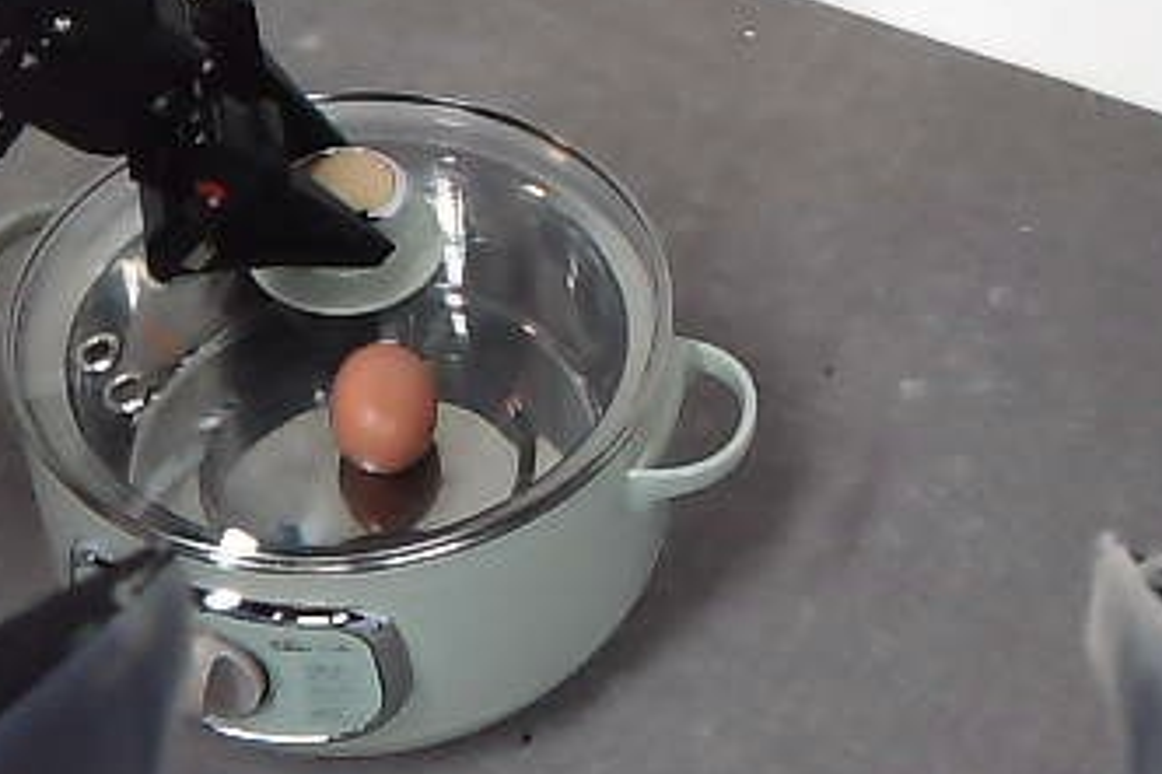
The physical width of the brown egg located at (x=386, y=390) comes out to 4.0 cm.
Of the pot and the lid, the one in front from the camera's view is the pot.
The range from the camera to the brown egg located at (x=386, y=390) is 60.6 cm.
